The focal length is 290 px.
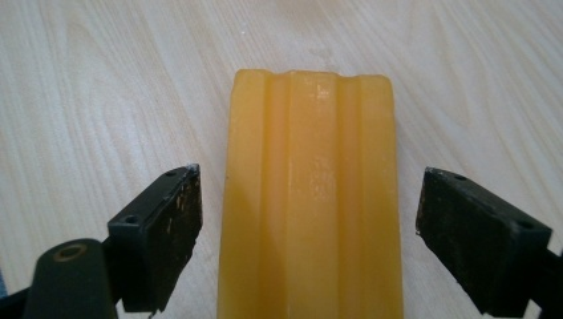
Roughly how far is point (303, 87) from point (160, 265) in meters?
0.090

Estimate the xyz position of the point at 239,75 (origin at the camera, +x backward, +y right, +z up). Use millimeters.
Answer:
(-128, -18, 37)

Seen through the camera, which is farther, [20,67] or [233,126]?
[20,67]

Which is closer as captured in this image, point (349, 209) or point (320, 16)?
point (349, 209)

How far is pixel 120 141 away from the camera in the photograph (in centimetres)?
14.8

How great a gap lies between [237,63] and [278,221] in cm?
9.1

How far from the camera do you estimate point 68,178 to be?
0.143 m

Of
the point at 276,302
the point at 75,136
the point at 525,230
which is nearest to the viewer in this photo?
the point at 525,230

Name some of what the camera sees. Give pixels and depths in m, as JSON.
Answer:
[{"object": "yellow block", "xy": [312, 200], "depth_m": 0.118}]

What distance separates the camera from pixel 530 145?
0.517 ft

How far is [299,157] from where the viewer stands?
120mm

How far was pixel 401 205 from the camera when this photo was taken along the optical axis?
0.149 metres

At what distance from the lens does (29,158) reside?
0.473 ft

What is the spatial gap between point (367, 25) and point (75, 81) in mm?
163

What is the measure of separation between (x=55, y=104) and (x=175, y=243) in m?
0.127

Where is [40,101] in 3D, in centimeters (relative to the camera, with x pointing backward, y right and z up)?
(-14.9, -12.6, 3.0)

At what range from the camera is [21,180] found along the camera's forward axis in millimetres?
142

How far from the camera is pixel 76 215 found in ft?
0.461
